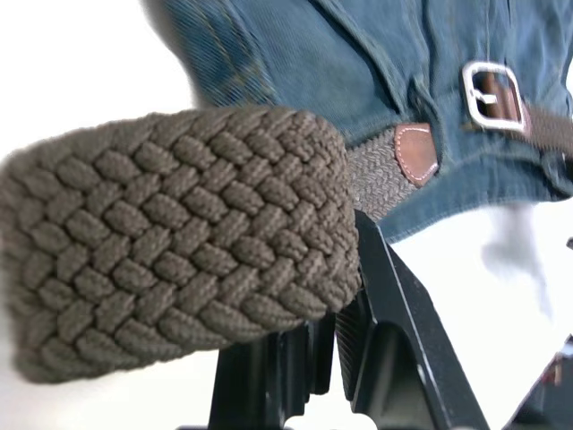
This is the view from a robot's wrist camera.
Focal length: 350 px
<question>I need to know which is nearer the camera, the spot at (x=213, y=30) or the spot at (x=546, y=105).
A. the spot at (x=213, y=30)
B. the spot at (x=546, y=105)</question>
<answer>A</answer>
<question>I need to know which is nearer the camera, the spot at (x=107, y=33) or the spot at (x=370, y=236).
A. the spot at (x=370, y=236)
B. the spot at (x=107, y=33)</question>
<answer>A</answer>
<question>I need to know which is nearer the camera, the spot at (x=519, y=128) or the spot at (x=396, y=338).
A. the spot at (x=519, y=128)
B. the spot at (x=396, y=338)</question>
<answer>B</answer>
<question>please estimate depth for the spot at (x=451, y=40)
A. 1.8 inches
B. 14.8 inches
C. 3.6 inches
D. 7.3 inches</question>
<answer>D</answer>
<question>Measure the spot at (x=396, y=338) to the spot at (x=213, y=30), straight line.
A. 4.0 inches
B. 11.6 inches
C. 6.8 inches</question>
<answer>A</answer>
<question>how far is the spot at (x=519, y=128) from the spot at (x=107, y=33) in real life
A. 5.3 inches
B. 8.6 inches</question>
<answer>B</answer>
